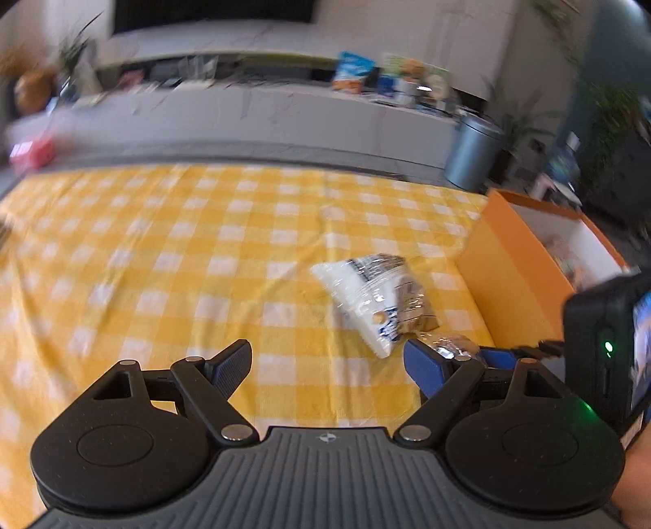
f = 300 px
Is the separation between the orange box located at [517, 261] and the camera under 11 centimeters? Reply YES or NO. Answer: NO
Given 260 centimeters, is the grey bin located at [472, 151] nearer the camera than that? Reply YES or NO. Answer: YES
For this image, determine the depth of the surface at [510, 399]. (in cm) Answer: 6.6 centimeters
In this picture, how far from the camera is the surface at [450, 130]? (in cm) Answer: 145.9 centimeters
What's the length of the vector from the surface at [560, 202] to the orange box located at [517, 261]? (in cm) Answer: 196.8 centimeters
Give the depth of the surface at [137, 210] relative to the camera. (in cm) Answer: 34.4 centimeters
